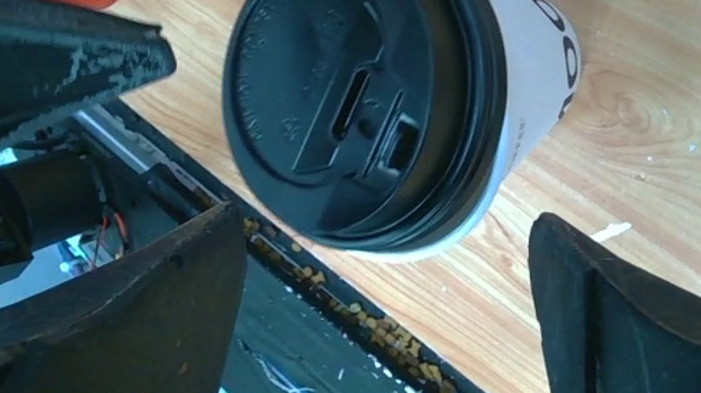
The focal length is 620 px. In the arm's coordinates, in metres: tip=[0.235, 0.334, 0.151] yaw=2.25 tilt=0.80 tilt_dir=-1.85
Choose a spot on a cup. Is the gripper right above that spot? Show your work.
Cup: pixel (382, 103)
Going straight down, the gripper lands at: (392, 214)
Error right in the image ≈ -0.006 m
Error up in the image ≈ 0.026 m
Image right, in the arm's axes = (cos(yaw), sin(yaw)) = (cos(2.25), sin(2.25)) = (-0.628, 0.778)
Image up, in the arm's axes = (-sin(yaw), cos(yaw)) = (-0.778, -0.628)
Move = error right × image right + error up × image up = -0.006 × (-0.628, 0.778) + 0.026 × (-0.778, -0.628) = (-0.016, -0.021) m
Target = tip + move = (0.235, 0.334) + (-0.016, -0.021) = (0.219, 0.313) m
Length of the move = √((-0.016)² + (-0.021)²) = 0.026 m
Lined up (within 0.02 m)? 0.026 ≥ 0.02, so no
